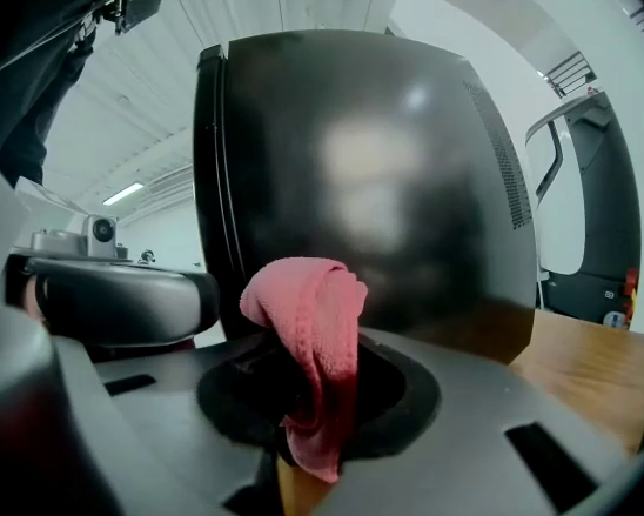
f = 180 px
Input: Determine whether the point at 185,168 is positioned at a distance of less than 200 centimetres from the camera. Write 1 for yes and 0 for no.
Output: 0
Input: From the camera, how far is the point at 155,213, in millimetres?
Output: 3184 millimetres
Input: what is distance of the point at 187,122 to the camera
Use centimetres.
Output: 160.7 centimetres
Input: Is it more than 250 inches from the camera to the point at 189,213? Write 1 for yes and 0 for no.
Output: 0
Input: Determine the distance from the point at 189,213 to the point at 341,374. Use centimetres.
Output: 445.4 centimetres
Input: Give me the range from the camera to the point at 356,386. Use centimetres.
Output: 7.8 centimetres
